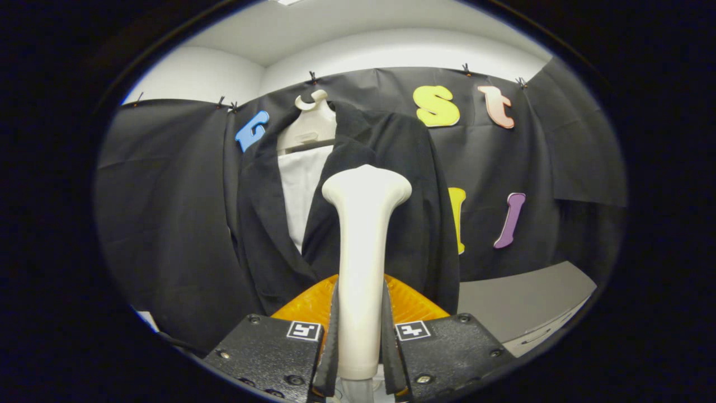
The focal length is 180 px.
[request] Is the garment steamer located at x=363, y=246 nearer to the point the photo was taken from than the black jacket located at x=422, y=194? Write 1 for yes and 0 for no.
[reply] 1
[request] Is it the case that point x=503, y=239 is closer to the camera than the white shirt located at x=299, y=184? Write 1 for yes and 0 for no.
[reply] 0
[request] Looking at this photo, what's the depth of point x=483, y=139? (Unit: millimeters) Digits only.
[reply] 574
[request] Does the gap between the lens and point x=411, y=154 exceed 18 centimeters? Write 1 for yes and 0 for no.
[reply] 1
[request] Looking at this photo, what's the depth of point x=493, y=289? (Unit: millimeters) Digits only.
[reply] 324
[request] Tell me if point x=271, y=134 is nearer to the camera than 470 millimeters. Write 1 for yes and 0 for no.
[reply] 1
